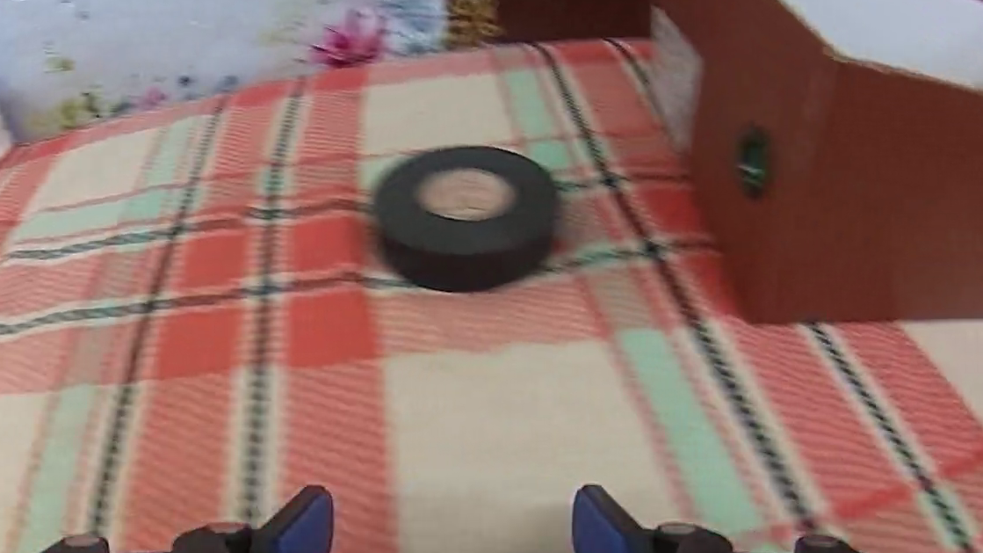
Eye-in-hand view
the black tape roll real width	6.9 centimeters
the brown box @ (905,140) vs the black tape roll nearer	the brown box
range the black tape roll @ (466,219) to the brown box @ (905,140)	15.9 centimeters
